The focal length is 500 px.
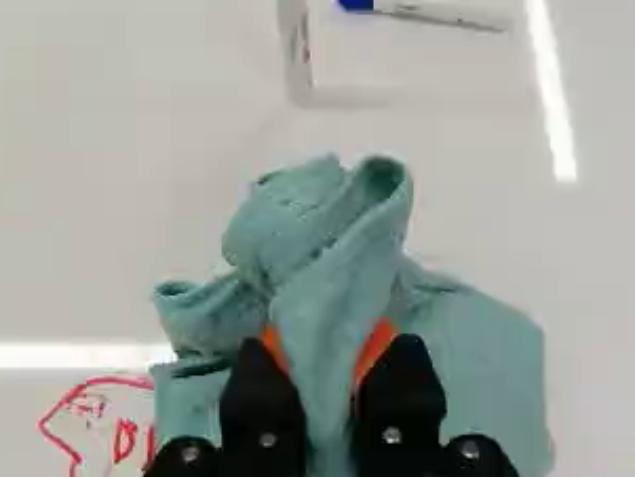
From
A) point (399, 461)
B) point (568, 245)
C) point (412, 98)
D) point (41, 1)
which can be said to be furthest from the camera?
point (41, 1)

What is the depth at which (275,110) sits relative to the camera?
0.335 meters

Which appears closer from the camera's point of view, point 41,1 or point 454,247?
point 454,247

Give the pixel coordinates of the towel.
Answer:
(336, 235)

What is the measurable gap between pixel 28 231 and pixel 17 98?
102 mm

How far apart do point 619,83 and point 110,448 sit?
38.6 centimetres

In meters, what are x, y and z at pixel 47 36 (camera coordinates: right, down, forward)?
(-0.194, -0.145, 0.363)

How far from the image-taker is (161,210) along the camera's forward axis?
309mm

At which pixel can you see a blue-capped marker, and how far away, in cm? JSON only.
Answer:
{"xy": [420, 9], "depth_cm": 35.5}

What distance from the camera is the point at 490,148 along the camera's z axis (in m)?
0.321

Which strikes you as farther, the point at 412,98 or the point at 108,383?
the point at 412,98

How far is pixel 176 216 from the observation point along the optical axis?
30.8 centimetres

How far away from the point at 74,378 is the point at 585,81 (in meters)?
0.369

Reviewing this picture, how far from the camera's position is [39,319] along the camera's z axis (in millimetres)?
286

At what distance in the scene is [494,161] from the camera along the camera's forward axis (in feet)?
1.040

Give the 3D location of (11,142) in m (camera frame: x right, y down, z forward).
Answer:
(-0.200, -0.063, 0.330)

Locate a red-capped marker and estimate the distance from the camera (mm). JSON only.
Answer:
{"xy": [292, 26], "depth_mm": 275}

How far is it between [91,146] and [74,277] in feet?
0.291

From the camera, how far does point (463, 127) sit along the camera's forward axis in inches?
12.87

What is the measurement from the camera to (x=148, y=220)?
0.308 m
